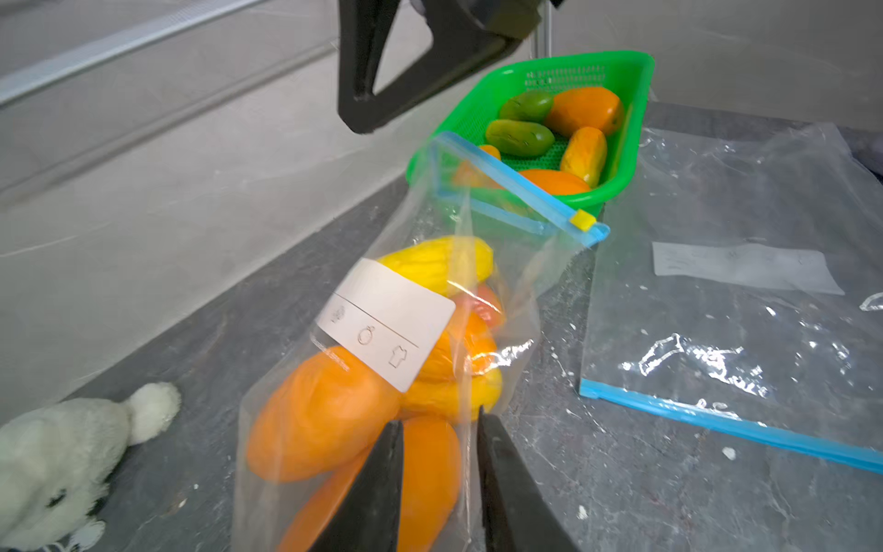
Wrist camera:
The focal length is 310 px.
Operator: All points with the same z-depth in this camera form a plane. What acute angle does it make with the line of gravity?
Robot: 46 deg.
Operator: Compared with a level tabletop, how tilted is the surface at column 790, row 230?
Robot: 0 deg.
